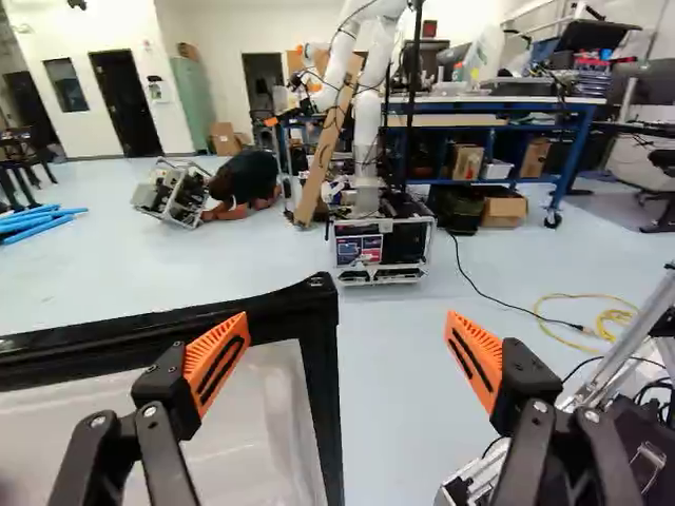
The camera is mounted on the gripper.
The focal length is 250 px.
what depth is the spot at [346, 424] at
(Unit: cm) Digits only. 86
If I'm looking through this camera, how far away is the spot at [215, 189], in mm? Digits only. 2220
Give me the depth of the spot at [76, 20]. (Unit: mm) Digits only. 4068
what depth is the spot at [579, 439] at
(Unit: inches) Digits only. 4
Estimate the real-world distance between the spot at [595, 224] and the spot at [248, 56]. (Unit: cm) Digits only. 625
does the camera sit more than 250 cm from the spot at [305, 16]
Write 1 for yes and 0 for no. 1
